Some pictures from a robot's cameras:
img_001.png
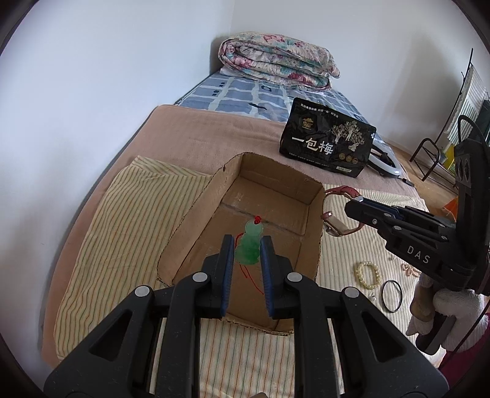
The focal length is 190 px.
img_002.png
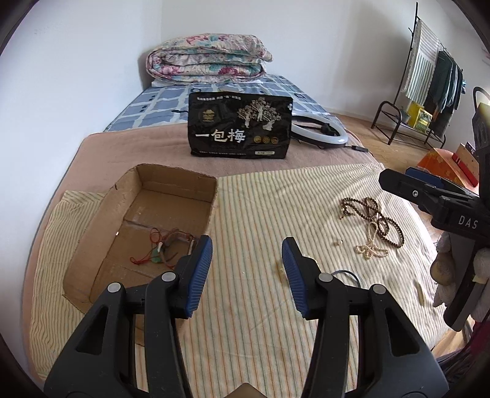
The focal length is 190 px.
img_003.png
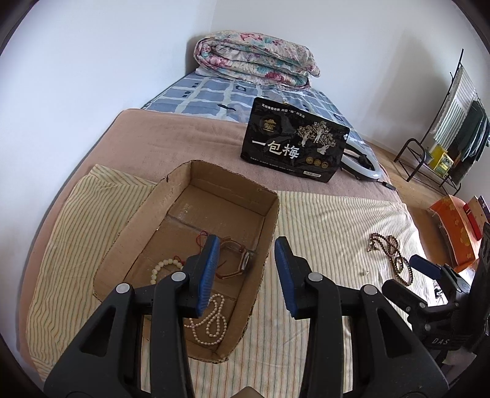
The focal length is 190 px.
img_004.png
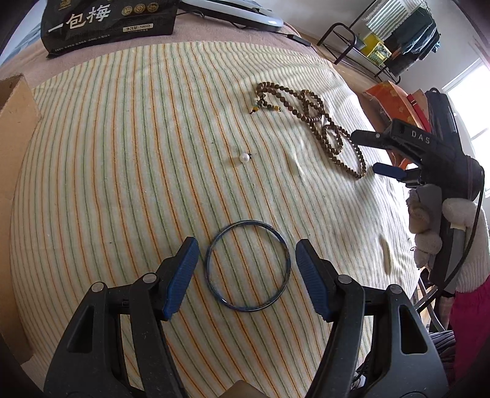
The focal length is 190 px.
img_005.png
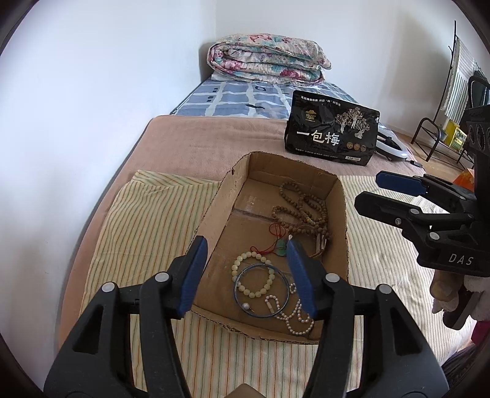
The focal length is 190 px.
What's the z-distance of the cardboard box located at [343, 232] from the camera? 223 mm
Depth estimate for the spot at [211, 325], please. 184 mm
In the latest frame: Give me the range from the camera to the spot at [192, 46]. 715 mm
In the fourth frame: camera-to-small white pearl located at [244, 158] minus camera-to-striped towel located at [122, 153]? 34 mm
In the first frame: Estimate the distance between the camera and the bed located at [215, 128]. 496 mm
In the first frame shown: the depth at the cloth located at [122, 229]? 257 mm
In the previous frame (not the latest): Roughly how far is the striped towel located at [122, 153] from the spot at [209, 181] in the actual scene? 75 mm
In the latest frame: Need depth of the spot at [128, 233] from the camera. 253 mm
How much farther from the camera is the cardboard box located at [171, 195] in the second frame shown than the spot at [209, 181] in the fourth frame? 188 mm
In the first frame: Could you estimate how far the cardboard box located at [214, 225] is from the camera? 296 mm
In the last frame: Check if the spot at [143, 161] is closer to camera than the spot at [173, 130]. Yes
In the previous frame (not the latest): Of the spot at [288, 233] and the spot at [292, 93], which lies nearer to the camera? The spot at [288, 233]
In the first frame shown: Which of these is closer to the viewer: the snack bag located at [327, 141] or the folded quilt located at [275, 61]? The snack bag
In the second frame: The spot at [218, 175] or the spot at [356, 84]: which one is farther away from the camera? The spot at [356, 84]
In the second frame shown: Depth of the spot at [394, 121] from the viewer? 1303 mm
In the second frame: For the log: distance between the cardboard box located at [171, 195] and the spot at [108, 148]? 310 mm
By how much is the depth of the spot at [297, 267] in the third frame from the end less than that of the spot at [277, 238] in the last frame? 181 mm
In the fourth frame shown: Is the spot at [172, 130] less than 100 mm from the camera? No
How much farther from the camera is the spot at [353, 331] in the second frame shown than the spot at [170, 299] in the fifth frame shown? 123 mm
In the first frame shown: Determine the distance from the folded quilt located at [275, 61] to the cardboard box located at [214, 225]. 1050 mm
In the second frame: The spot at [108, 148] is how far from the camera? 431 mm
